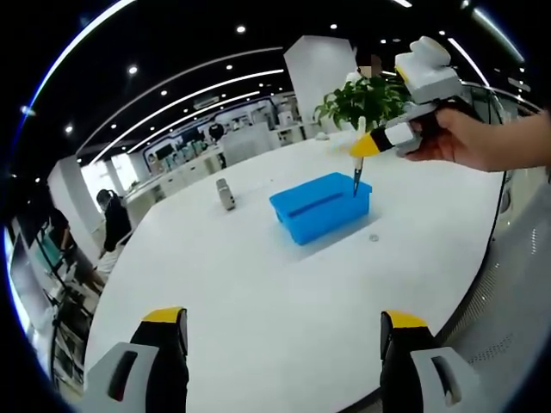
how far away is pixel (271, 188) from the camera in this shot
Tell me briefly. Roughly 54.7 cm from the viewpoint.
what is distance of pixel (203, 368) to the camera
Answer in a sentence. It's roughly 15.6 cm from the lens.
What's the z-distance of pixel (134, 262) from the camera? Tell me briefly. Depth: 42.3 cm.
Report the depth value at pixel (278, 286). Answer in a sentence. The camera is 24.7 cm from pixel (278, 286).
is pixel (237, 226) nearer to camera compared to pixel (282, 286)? no
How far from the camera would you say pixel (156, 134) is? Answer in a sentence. It's 384.4 cm away.
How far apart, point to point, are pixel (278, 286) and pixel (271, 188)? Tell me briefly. Approximately 35.8 cm.
